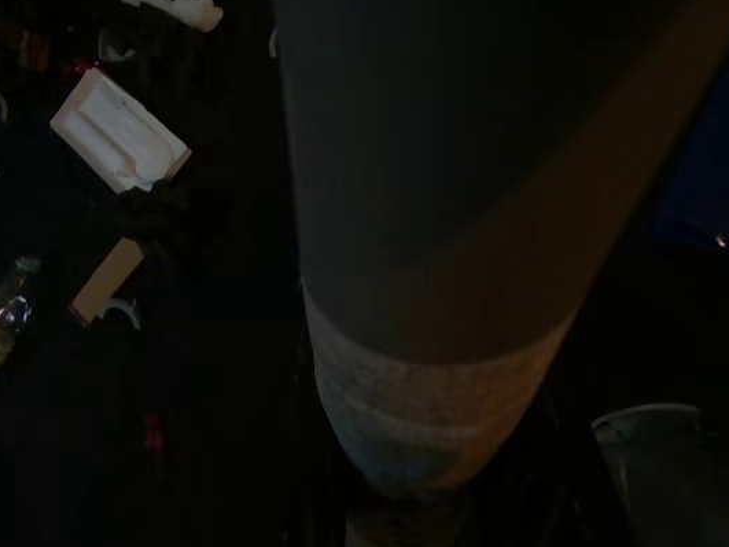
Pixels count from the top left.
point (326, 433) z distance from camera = 7.2 cm.
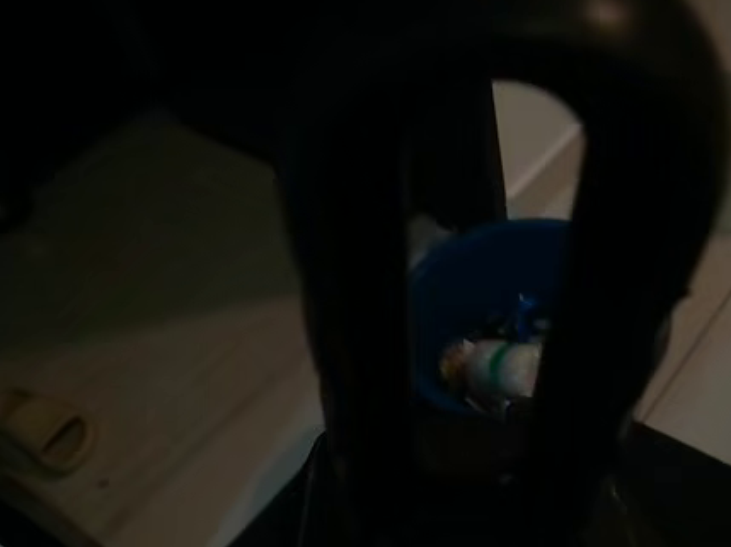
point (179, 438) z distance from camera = 97.9 cm.
